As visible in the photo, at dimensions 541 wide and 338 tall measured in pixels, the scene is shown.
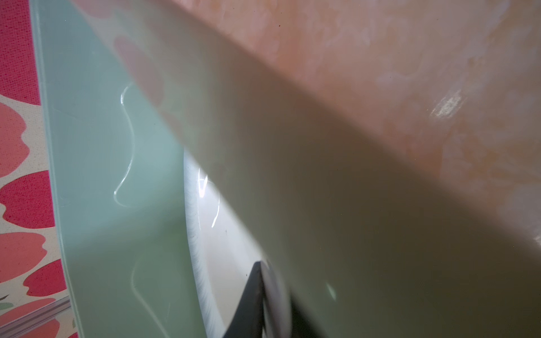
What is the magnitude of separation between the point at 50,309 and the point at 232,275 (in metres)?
1.000

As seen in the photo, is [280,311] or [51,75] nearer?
[280,311]

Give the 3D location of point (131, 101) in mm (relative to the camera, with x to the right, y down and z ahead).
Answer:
(-124, -52, 168)

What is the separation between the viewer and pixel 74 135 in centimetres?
15.0

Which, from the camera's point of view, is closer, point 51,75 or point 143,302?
point 51,75

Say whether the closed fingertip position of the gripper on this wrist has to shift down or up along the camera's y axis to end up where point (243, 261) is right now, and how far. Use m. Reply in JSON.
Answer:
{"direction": "down", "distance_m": 0.024}

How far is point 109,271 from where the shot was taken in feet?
0.654

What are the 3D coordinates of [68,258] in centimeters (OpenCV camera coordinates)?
(-20.2, 8.8, 18.9)

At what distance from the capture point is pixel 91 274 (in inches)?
7.56

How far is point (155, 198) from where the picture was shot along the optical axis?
227 mm

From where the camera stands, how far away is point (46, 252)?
1.827ft

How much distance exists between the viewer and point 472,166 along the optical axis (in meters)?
0.143

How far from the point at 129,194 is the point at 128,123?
3.05 inches

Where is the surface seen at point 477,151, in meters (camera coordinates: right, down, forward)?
(0.154, -0.009, 0.141)

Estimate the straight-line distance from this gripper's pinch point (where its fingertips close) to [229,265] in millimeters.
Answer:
81

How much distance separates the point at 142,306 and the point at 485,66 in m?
0.351

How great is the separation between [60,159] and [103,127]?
0.124 ft

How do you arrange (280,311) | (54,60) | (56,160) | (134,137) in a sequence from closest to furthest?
(280,311), (54,60), (56,160), (134,137)

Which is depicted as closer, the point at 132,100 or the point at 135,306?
the point at 132,100

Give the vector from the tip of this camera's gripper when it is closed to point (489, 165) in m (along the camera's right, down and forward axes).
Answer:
(0.159, -0.050, 0.042)

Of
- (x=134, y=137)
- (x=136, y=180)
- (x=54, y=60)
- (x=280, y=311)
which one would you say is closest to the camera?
(x=280, y=311)

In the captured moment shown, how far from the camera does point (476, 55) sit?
136 millimetres

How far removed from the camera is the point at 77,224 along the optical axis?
18.4 cm

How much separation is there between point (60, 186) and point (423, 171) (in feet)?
1.013

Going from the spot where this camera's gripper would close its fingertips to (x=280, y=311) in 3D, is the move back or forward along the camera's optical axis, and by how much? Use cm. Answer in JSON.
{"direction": "back", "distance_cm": 2.8}

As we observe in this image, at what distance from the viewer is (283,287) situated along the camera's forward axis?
7.7 cm

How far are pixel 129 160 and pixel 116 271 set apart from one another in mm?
112
